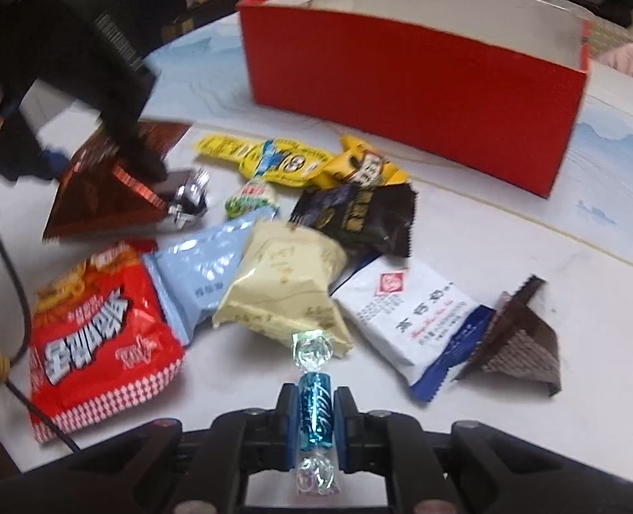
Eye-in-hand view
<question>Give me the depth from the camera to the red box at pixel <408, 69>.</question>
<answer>10.4 in, roughly.</answer>
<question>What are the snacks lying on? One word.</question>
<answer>Table</answer>
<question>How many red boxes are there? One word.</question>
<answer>One</answer>
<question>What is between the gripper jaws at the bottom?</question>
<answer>It is a candy in a shiny blue wrapper with twisted clear ends.</answer>
